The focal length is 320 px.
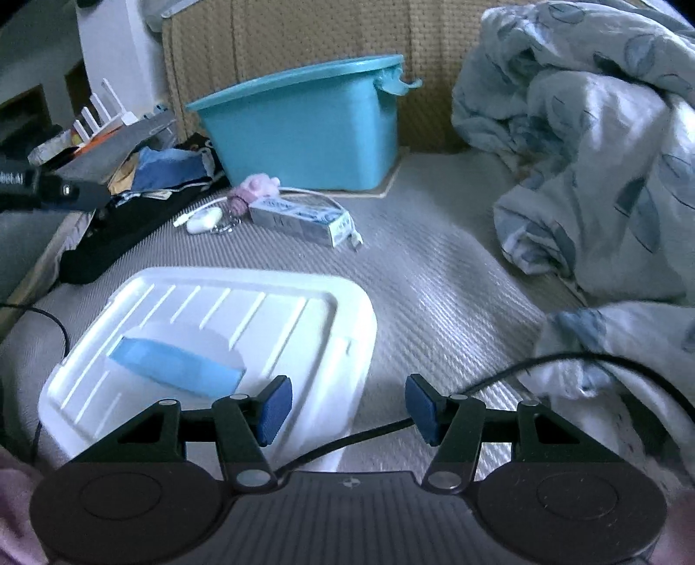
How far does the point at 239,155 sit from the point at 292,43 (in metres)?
0.296

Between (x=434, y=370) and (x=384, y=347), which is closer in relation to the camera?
(x=434, y=370)

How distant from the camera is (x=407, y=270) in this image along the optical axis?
246mm

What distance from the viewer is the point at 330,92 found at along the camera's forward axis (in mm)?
272

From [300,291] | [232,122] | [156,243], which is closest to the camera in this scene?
[300,291]

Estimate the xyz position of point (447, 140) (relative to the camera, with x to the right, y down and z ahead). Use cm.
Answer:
(16.3, -27.6, 46.4)

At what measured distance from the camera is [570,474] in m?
0.048

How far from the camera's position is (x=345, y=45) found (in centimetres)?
42.5

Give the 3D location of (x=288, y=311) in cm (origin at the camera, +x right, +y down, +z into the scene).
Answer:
(-4.0, 0.2, 21.4)

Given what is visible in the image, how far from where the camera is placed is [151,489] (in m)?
0.046

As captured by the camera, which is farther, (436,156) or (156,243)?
(436,156)

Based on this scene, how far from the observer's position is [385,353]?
190mm

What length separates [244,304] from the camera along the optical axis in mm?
225

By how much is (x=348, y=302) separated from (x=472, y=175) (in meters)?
0.257

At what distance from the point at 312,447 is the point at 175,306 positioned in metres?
0.171

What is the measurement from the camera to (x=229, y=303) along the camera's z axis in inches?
9.00

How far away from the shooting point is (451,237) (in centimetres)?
26.6

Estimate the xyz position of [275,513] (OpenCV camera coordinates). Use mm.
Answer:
(-12, 35, 46)

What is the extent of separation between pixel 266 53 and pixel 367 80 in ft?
1.179

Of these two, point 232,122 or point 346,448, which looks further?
point 232,122

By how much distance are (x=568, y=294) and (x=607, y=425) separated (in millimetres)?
114

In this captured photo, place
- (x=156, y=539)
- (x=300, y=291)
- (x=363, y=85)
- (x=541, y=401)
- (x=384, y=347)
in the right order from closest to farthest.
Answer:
1. (x=156, y=539)
2. (x=541, y=401)
3. (x=384, y=347)
4. (x=300, y=291)
5. (x=363, y=85)

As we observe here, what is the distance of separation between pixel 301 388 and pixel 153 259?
294 millimetres
